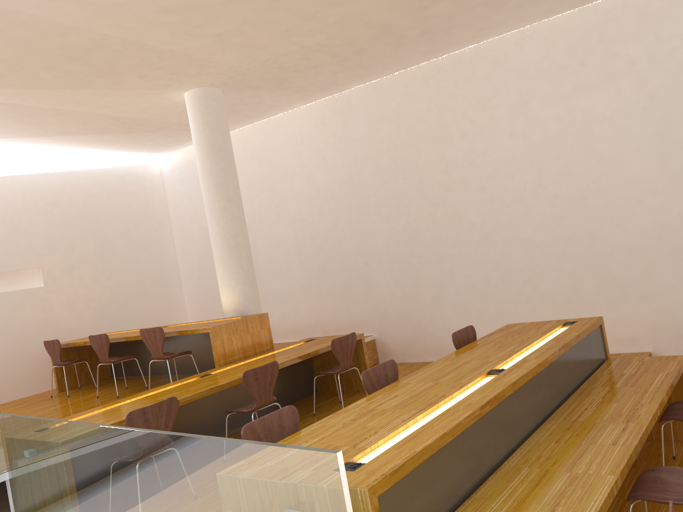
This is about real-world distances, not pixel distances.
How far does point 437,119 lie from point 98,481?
5.12 meters

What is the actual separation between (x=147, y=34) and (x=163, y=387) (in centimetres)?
303

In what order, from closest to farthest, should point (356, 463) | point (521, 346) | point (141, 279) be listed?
point (356, 463) → point (521, 346) → point (141, 279)

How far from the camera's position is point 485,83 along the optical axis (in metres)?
6.34

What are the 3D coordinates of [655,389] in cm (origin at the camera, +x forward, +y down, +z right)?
(350, 79, 186)

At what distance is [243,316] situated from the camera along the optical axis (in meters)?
6.25

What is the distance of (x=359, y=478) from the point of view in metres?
2.09

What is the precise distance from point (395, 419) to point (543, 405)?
3.52ft

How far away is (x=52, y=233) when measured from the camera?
821 centimetres

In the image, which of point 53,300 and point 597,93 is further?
point 53,300

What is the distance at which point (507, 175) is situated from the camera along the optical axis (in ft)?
20.6

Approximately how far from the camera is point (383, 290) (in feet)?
24.2

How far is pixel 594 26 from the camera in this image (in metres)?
5.63

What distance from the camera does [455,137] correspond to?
21.7 ft

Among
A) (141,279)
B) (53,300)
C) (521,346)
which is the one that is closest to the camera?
(521,346)

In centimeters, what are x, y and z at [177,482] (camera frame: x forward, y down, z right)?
(255, 98, -71)

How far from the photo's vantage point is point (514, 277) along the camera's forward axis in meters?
6.36

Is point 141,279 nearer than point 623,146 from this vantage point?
No

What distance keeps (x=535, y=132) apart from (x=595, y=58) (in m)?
0.86

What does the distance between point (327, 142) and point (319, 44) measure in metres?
1.96

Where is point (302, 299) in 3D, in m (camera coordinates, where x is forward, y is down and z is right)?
(8.22, 0.61, -0.54)

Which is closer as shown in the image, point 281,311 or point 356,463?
point 356,463

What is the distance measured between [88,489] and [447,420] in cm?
198
